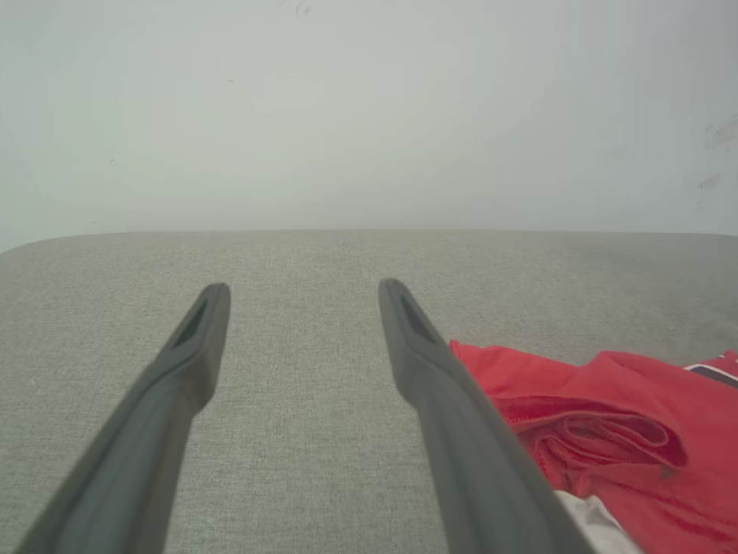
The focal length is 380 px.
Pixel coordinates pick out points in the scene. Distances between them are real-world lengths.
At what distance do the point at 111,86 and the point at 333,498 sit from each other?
62.7 centimetres

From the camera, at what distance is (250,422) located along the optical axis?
0.236m

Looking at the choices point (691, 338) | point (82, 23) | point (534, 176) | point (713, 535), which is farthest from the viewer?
point (534, 176)

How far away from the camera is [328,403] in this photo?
254mm

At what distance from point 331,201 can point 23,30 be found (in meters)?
0.522

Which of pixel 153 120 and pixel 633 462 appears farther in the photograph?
pixel 153 120

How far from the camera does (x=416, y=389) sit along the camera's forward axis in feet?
0.266

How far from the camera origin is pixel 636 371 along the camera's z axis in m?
0.236

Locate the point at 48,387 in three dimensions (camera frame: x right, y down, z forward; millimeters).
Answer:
(-227, 80, 239)

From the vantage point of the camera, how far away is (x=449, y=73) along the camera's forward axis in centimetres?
57.1

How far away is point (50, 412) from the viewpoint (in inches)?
8.80

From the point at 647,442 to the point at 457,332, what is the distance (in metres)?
0.159

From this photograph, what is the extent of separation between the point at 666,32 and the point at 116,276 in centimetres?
83.7

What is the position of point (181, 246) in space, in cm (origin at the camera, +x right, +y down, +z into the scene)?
(-22.6, -3.7, 42.9)

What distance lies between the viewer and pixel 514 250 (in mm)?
464

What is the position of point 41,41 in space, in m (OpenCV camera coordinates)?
(-0.470, -0.341, 0.459)

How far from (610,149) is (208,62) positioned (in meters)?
0.672

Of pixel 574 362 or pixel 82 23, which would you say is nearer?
pixel 574 362

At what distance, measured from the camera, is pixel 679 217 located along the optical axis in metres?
0.772

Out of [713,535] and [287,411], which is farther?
[287,411]

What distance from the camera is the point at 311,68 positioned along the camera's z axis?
1.765 ft

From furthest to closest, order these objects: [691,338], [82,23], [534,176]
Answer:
[534,176], [82,23], [691,338]

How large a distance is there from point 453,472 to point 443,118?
622 mm
